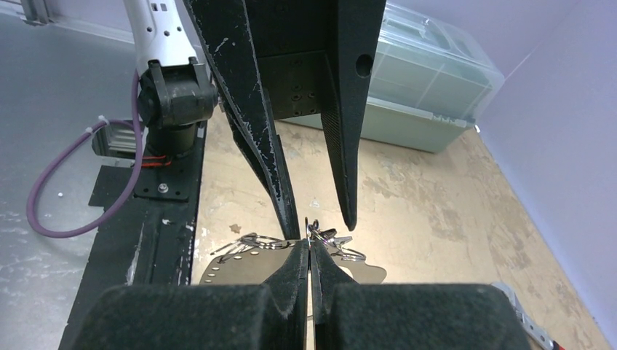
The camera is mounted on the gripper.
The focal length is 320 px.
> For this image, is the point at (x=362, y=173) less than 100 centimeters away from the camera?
yes
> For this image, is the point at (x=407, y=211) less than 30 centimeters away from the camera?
no
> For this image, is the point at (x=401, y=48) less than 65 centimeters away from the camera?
yes
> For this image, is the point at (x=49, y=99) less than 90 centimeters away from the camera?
yes
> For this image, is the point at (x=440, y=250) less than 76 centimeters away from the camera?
yes
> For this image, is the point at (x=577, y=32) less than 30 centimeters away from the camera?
no
